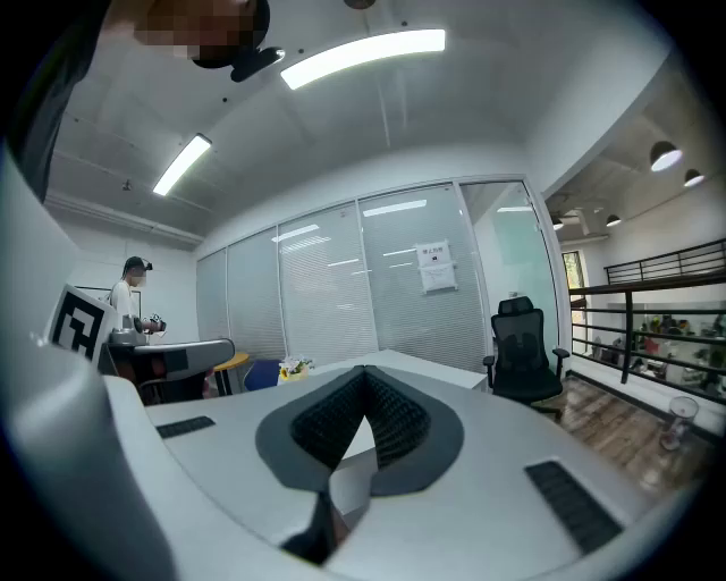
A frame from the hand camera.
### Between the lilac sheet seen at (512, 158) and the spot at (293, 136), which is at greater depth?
No lilac sheet in view, so I can't say.

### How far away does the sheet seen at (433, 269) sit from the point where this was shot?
~1.68 metres.

